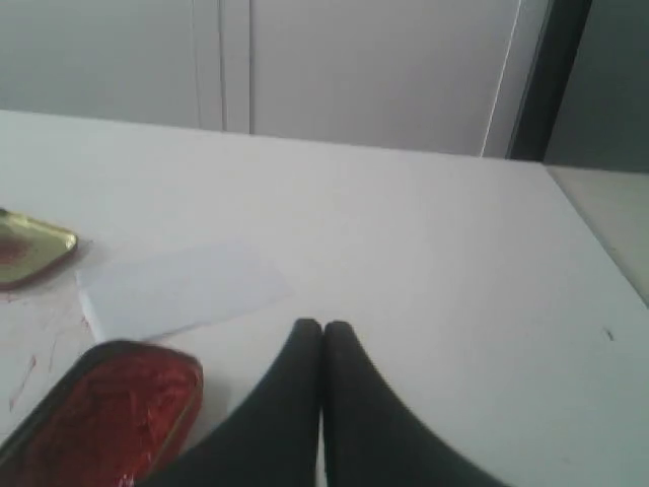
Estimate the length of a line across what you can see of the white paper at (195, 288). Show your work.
Actual size ≈ 16.1 cm
Endpoints: (83, 309), (280, 273)
Apparent size = √((280 - 83)² + (309 - 273)²) = 200 px
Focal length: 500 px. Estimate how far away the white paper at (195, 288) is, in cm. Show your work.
Depth = focal length · actual size / apparent size = 500 · 16.1 / 200 = 40.3 cm
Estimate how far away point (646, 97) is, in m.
0.830
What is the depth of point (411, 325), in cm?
40.1
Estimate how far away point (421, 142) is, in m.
1.083
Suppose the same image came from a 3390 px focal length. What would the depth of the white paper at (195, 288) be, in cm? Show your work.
Depth = focal length · actual size / apparent size = 3390 · 16.1 / 200 = 272.9 cm
